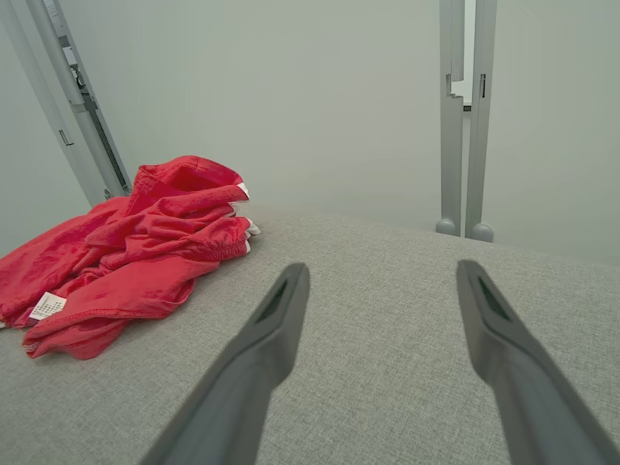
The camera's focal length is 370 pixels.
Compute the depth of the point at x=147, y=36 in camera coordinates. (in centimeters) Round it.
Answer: ~94cm
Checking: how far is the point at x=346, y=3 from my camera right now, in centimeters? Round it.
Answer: ~64cm
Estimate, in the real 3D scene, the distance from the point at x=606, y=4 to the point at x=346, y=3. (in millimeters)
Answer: ~393mm
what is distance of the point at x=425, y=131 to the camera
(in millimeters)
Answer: ~655mm
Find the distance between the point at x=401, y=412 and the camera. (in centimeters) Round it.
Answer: ~21cm
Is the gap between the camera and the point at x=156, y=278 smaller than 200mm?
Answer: No
